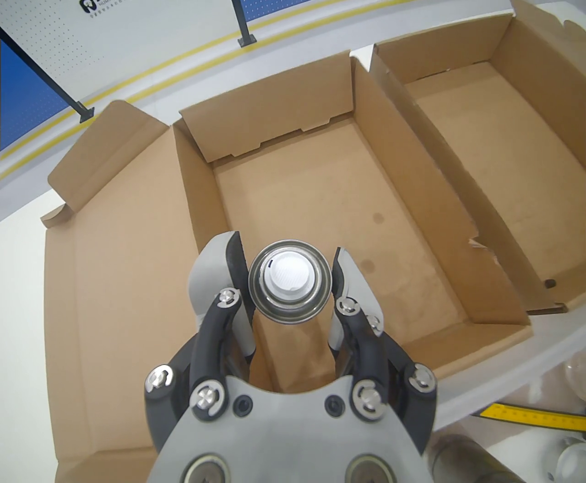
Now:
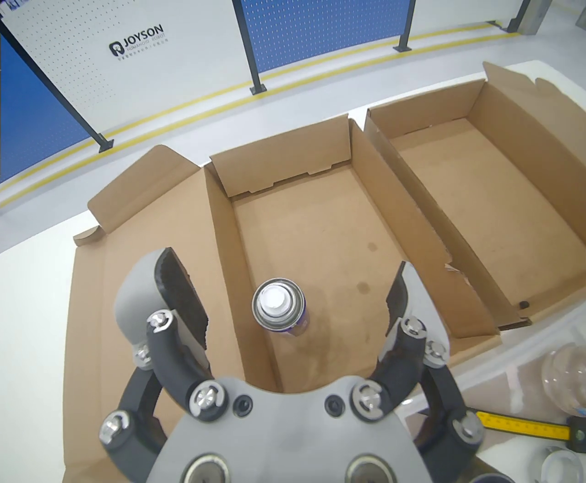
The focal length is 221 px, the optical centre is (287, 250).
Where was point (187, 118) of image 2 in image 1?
[171, 77]
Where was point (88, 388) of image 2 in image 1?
[70, 382]
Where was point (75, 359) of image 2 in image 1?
[54, 352]
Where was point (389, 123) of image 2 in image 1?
[400, 64]
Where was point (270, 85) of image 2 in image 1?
[260, 35]
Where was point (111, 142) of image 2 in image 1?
[91, 110]
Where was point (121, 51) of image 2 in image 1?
[92, 7]
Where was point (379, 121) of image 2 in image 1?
[389, 59]
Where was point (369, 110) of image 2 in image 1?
[376, 45]
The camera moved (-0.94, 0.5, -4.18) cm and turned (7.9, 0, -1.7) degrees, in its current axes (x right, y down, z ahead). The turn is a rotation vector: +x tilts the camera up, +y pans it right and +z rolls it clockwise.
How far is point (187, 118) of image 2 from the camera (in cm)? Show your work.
Match in image 1: (171, 77)
Lens distortion: too large to triangulate
Depth by eye ≈ 182.5 cm
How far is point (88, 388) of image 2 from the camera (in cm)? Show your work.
Match in image 1: (70, 382)
Lens distortion: too large to triangulate
Depth by eye ≈ 24.9 cm
